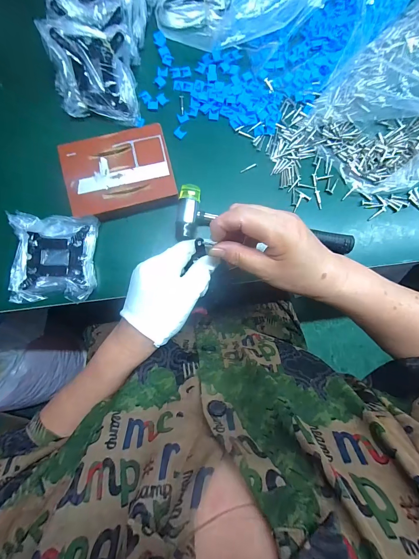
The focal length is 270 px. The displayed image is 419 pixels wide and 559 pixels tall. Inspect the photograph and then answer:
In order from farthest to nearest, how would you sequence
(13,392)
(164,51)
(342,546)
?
(13,392), (164,51), (342,546)

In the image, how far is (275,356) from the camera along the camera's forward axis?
0.976 ft

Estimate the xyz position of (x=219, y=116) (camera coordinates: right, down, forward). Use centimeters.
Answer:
(1.5, -23.6, 39.4)

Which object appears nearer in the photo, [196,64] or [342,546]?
[342,546]

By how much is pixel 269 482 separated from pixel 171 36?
539mm

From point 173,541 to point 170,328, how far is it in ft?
0.541

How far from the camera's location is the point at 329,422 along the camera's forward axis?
22.0cm

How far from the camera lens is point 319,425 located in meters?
0.218

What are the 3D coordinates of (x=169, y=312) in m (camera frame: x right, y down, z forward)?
(-0.042, 0.035, 0.287)

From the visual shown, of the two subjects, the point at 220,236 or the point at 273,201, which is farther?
the point at 273,201

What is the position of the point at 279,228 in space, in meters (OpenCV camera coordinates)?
(0.061, -0.045, 0.238)

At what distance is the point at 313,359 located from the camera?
0.974 feet

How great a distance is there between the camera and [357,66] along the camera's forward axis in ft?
1.291

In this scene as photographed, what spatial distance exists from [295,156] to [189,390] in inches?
13.51

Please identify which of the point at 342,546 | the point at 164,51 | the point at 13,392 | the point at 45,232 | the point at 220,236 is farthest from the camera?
the point at 13,392

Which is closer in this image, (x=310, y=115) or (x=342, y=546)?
(x=342, y=546)

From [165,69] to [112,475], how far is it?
0.495m

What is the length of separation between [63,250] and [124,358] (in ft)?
0.577

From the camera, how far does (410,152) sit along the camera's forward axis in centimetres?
39.0

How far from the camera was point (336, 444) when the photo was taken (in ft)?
0.663

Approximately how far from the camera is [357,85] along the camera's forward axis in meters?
0.395

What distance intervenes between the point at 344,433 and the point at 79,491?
0.642ft

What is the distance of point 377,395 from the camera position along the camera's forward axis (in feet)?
0.913
